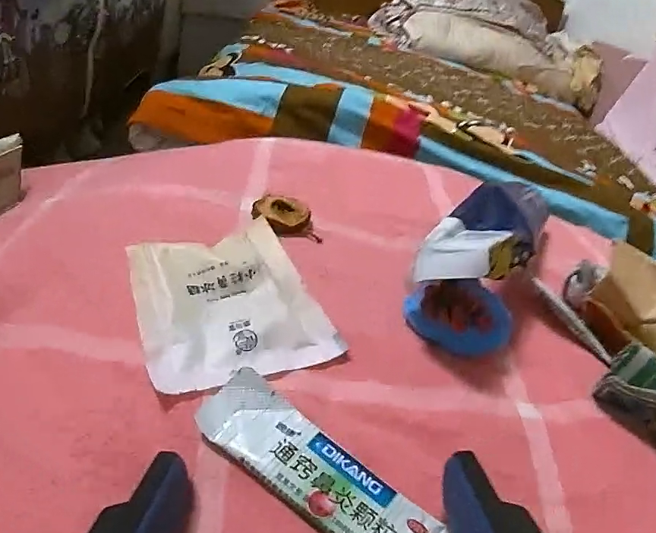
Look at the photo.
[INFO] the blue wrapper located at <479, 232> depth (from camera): 16.7 cm
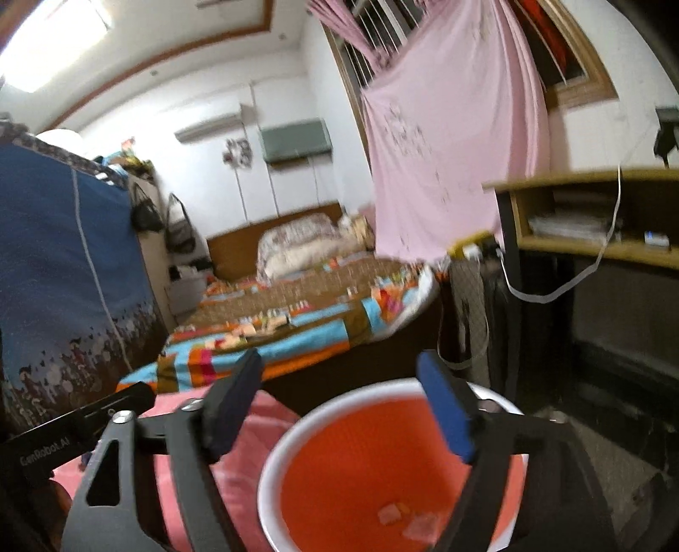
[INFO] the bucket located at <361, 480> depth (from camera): 31.0 cm
